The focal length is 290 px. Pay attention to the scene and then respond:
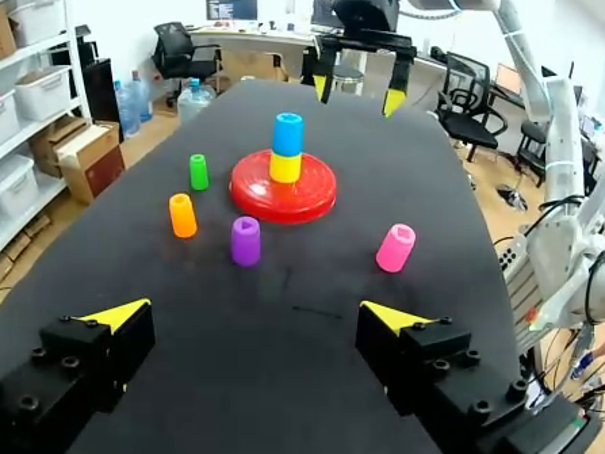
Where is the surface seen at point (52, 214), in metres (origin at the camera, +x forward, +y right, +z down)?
(1.238, -1.506, -0.036)

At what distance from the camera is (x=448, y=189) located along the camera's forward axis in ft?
1.74

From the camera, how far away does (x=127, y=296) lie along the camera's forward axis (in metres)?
0.28

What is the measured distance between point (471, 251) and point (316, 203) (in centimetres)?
26.6

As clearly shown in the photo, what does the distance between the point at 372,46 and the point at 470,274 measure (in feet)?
1.12

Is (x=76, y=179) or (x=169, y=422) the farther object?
(x=76, y=179)

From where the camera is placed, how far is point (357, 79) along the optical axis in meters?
1.53

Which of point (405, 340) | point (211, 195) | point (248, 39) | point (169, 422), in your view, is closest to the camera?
point (405, 340)

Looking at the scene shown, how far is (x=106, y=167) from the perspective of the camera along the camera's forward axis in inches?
51.92

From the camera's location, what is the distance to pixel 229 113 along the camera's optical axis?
69.9 centimetres

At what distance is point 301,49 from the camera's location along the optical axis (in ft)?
7.55

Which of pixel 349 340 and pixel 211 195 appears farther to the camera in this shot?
pixel 211 195

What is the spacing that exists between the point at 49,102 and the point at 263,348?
1614 mm

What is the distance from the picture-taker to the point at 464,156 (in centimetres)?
241.7

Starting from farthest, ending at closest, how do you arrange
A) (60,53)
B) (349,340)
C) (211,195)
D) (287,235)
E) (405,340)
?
(60,53), (211,195), (287,235), (349,340), (405,340)

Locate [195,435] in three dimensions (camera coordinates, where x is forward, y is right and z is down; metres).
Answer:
(0.192, -0.087, 0.190)

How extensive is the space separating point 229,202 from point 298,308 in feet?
0.68

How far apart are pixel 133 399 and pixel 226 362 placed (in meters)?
0.10

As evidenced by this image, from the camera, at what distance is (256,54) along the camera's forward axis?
195.4 cm

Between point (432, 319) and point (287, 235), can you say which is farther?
point (287, 235)

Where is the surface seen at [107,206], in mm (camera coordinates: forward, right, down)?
(386, -316, -28)

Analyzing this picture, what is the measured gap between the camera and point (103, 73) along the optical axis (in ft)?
4.77

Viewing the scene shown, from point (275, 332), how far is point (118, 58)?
2659 millimetres
